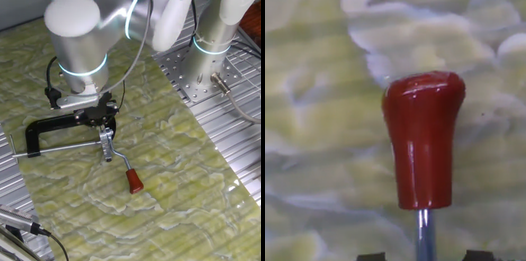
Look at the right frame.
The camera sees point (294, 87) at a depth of 326mm.
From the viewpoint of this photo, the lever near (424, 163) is 264mm away.
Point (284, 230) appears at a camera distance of 330mm.
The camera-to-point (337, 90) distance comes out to 322mm.
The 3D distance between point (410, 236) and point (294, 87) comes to 119mm.
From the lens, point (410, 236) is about 320mm away.
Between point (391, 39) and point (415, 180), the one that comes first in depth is point (415, 180).
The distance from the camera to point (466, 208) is 314mm.
